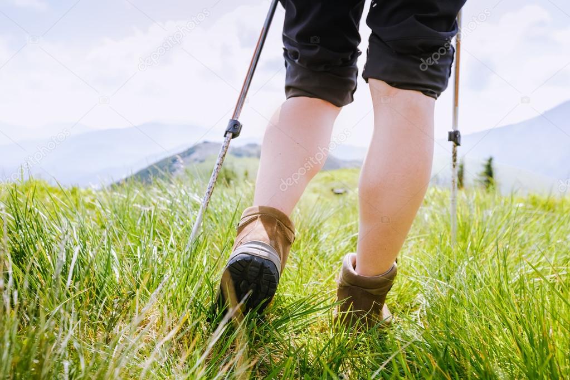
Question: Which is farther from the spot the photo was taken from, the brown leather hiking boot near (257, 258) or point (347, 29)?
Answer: Point (347, 29)

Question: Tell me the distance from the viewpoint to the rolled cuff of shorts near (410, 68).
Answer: ~0.80 m

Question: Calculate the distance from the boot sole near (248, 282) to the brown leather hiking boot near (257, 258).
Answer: ~0.04 m

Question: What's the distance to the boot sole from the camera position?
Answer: ~0.79 m

